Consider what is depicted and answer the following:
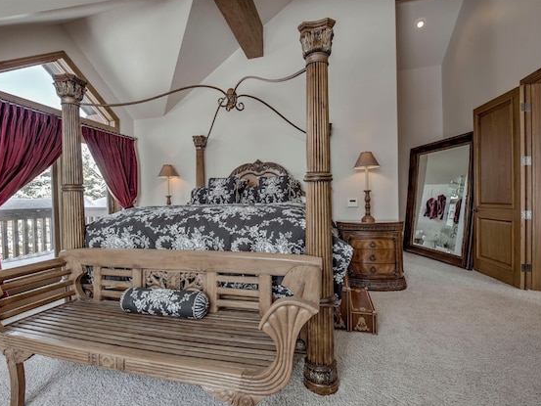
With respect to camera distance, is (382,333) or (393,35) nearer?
(382,333)

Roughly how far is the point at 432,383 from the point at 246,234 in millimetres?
1328

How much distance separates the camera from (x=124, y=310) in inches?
61.2

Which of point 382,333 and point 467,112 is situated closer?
point 382,333

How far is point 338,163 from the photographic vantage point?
3.73 m

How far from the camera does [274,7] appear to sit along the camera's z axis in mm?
3714

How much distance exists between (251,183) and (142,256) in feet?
7.84

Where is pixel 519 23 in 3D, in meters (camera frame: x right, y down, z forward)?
(2.78, -2.01, 3.19)

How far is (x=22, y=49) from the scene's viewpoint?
105 inches

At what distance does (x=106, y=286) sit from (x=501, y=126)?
428 cm

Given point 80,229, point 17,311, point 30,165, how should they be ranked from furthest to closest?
point 30,165 > point 80,229 > point 17,311

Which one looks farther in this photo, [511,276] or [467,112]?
[467,112]

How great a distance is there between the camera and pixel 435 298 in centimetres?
275

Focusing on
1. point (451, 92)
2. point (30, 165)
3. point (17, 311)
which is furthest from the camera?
point (451, 92)

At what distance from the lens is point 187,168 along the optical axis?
4250 mm

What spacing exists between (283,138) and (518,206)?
2778 mm

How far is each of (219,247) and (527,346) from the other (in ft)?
7.14

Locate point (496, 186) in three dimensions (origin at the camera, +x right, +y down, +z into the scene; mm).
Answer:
(2636, -196, 3314)

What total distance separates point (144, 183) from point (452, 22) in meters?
5.58

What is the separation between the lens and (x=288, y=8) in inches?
152

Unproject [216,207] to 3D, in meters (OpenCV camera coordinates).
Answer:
(-0.41, 0.04, 1.99)

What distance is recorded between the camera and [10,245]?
2.80 metres

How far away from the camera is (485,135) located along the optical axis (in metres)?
3.48
